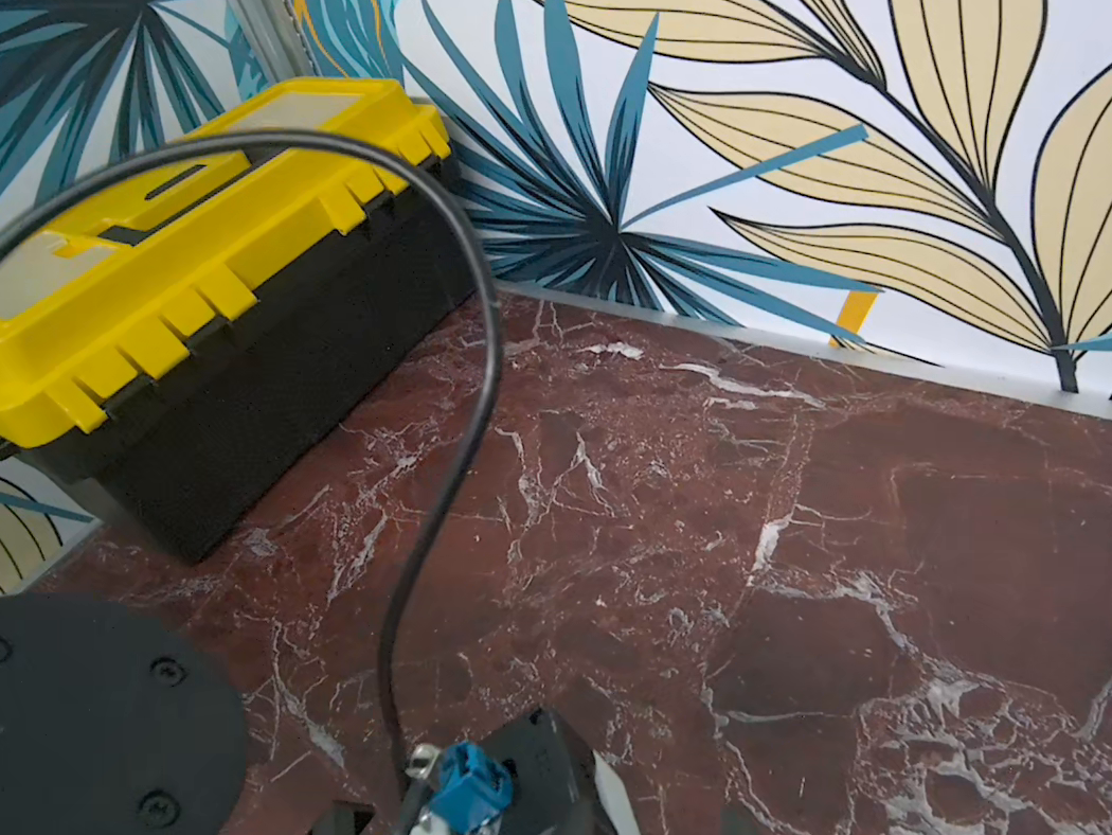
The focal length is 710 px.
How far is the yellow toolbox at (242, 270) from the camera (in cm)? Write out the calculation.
True span ≈ 33.8 cm
Endpoints: (42, 470), (413, 102)
Span in the image = √((413 - 42)² + (470 - 102)²) = 523 px
Depth = focal length · true span / span in the image = 710 · 33.8 / 523 = 45.9 cm
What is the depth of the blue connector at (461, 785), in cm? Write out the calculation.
True span ≈ 1.8 cm
Endpoints: (438, 765), (498, 816)
Span in the image = √((498 - 438)² + (816 - 765)²) = 79 px
Depth = focal length · true span / span in the image = 710 · 1.8 / 79 = 16.2 cm
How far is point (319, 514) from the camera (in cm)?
50.5
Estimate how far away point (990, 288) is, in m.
0.474
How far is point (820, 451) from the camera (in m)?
0.466
